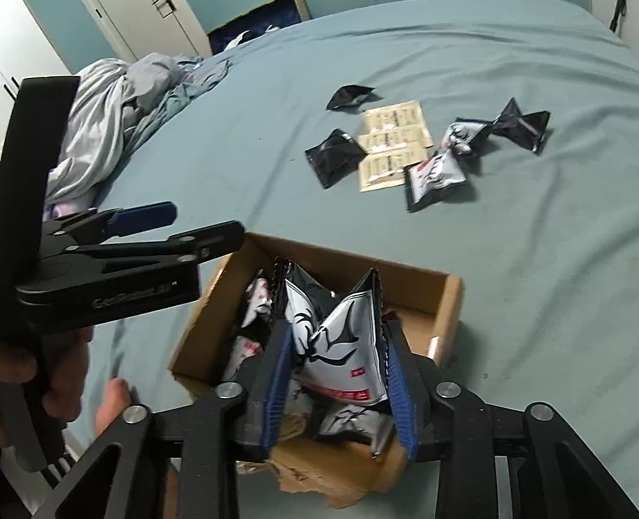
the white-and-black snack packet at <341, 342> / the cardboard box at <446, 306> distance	4 inches
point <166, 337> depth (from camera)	13 inches
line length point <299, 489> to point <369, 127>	15 inches
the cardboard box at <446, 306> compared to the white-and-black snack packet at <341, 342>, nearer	the white-and-black snack packet
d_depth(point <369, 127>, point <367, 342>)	11 inches
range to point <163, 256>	5 inches
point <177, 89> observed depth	29 inches
